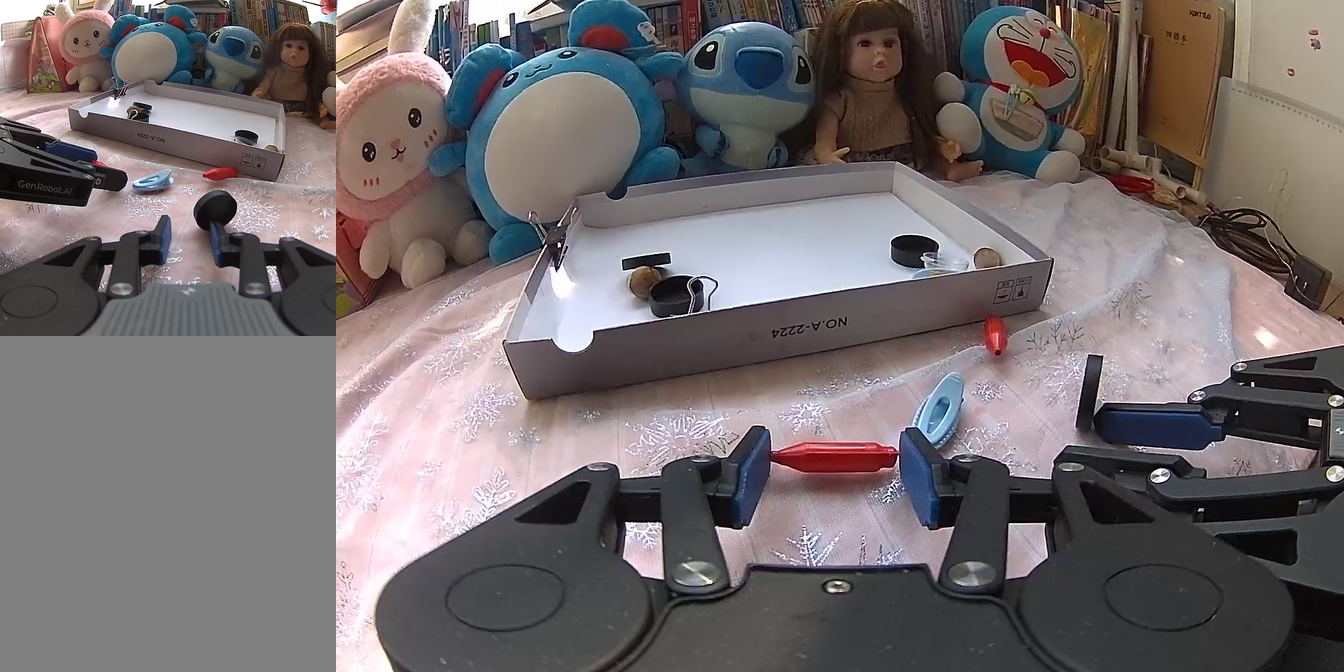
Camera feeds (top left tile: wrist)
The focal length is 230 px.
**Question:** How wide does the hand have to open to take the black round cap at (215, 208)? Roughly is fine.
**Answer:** Around 3cm.

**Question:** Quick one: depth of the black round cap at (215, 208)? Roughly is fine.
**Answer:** Around 14cm.

